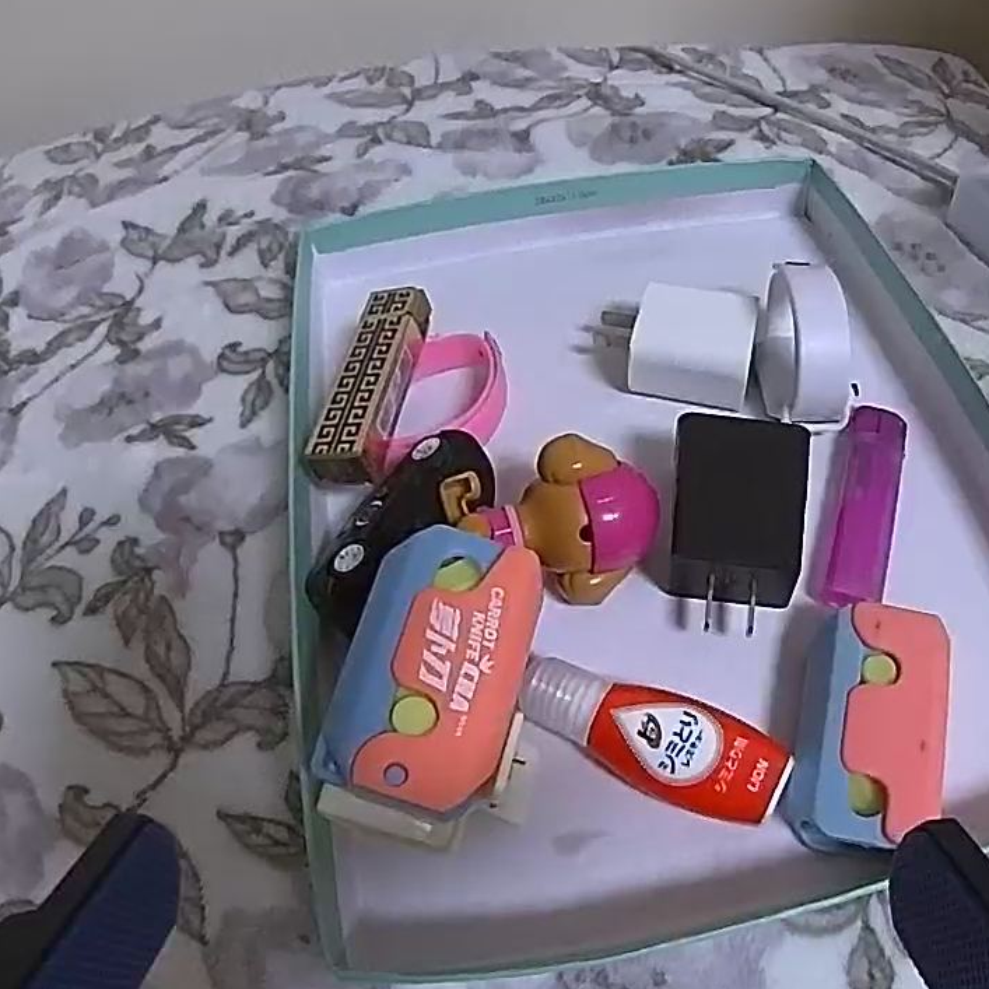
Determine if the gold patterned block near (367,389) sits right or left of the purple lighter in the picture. Left
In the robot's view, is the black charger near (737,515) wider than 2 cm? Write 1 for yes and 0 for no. 1
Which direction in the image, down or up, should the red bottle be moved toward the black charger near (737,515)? Up
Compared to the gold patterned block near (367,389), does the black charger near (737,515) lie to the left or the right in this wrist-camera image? Right
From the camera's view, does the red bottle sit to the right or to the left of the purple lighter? Left
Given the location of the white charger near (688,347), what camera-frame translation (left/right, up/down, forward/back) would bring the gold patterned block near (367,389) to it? Right 10.6 cm / up 1.7 cm / forward 1.3 cm
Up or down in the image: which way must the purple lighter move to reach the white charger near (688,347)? Up
